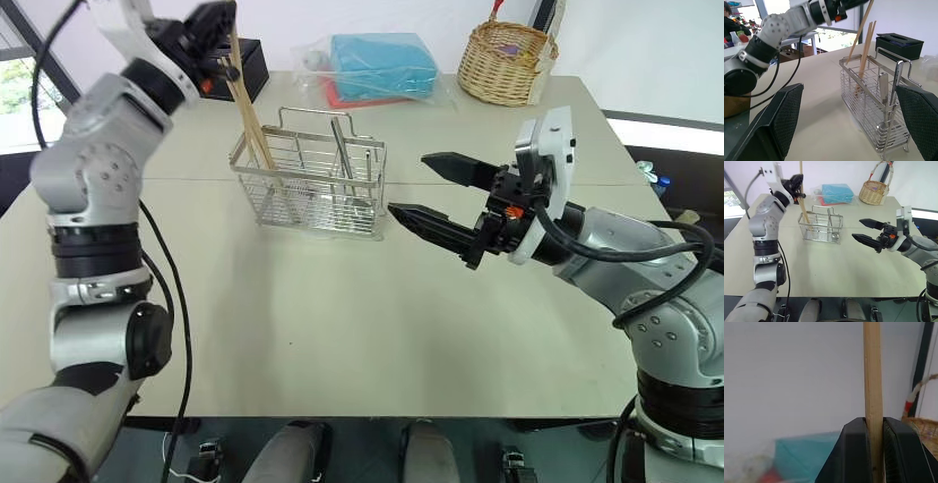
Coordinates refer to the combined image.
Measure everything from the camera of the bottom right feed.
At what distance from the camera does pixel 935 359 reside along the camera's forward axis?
32.10 inches

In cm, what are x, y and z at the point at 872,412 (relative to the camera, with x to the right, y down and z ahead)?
(1.6, 0.4, 9.4)

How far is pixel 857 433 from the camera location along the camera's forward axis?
78 mm

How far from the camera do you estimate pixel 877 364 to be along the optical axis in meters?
0.096

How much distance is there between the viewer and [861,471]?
0.063m

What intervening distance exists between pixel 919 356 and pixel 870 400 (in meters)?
0.781

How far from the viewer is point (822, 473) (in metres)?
0.068

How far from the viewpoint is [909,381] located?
858 millimetres

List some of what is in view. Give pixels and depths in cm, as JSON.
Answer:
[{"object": "dark vertical strip", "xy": [926, 335], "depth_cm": 79.1}]

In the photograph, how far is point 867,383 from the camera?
0.096 meters

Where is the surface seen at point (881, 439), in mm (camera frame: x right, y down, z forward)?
(19, 14, 92)

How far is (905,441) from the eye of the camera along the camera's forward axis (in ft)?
0.238
